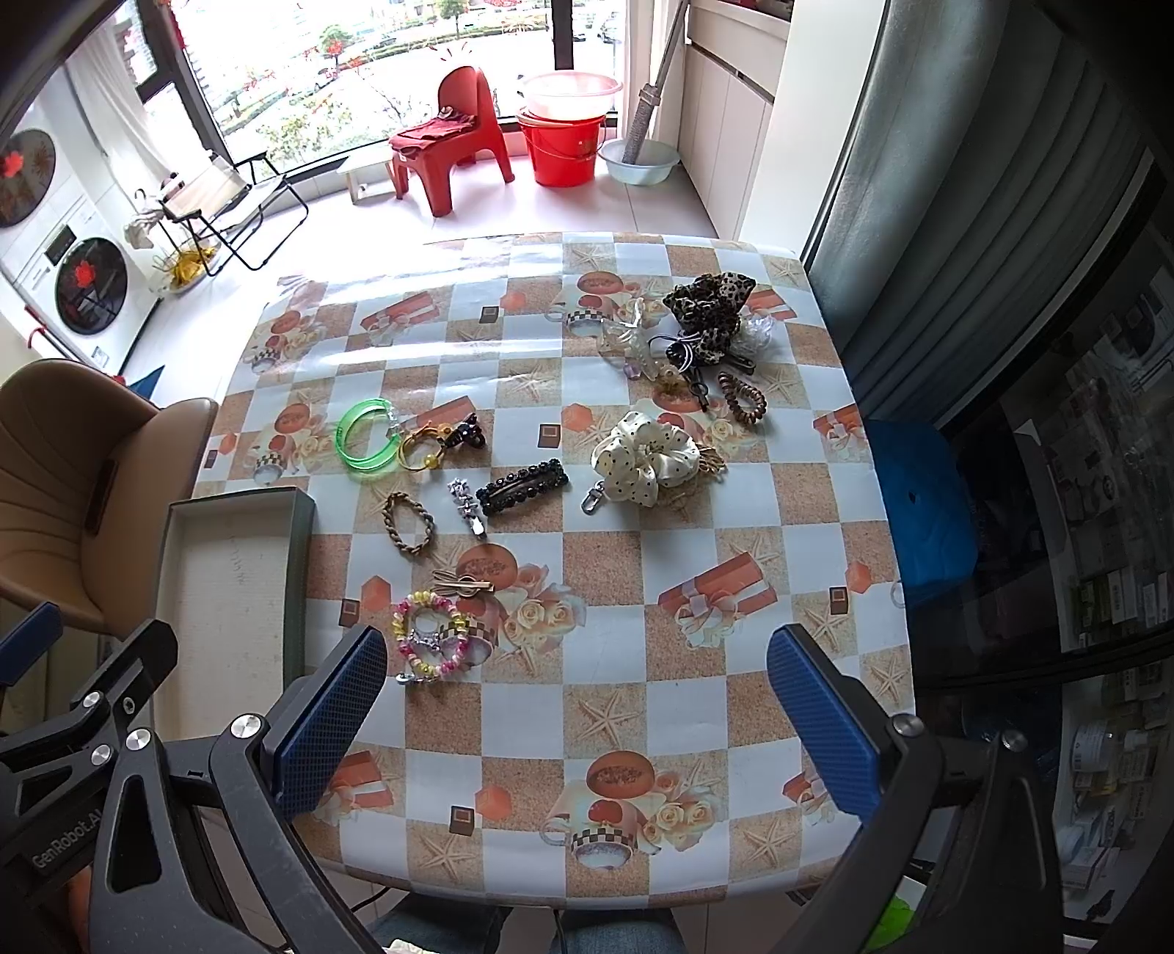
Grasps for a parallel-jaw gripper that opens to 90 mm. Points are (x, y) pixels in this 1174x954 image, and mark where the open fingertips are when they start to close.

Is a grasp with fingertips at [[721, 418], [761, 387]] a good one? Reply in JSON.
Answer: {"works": true}

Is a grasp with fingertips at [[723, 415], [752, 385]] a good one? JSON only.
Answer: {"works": true}

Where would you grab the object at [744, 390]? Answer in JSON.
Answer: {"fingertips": [[717, 420], [756, 379]]}

